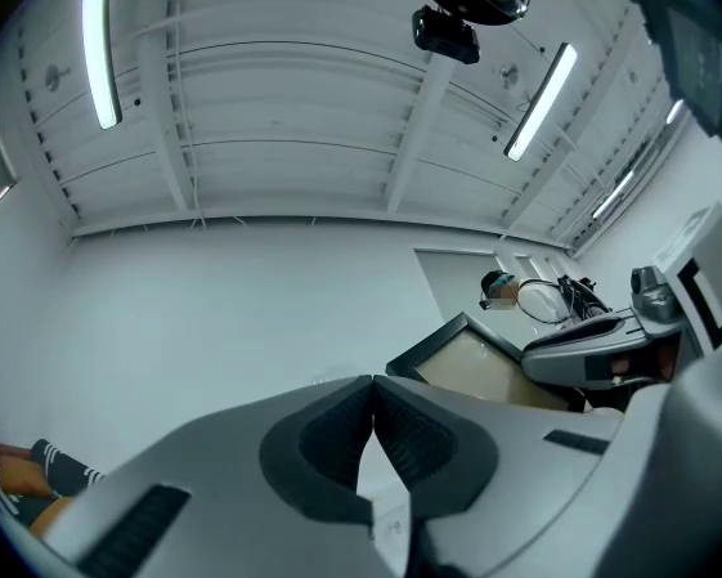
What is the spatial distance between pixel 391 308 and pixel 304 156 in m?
1.455

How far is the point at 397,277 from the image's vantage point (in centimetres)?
166.8

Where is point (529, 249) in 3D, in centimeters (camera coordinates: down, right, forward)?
(-66.5, 297.0, 271.1)

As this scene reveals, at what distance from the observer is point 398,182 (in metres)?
1.542

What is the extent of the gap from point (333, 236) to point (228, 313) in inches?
43.64

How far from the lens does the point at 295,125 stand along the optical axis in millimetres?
1161

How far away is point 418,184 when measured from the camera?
70.05 inches

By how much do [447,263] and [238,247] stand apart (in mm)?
2073

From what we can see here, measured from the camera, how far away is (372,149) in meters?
1.429

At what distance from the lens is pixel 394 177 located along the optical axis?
1.577m

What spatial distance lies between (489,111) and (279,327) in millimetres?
2489

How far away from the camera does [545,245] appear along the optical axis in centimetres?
298.3

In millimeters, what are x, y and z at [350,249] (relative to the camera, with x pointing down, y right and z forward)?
(-362, -95, 1731)

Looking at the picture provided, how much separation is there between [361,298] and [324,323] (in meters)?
0.341

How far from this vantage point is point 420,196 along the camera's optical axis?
191.2cm

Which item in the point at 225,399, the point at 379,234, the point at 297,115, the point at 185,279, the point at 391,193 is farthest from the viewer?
the point at 379,234

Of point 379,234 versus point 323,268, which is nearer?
point 323,268

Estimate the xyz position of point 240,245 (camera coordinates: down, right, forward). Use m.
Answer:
(-0.371, -1.060, 1.520)

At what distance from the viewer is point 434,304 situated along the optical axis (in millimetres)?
1596

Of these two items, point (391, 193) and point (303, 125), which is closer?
point (303, 125)

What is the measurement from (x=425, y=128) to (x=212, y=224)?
6.798 feet

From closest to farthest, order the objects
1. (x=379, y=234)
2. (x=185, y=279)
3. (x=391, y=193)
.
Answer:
(x=185, y=279)
(x=391, y=193)
(x=379, y=234)
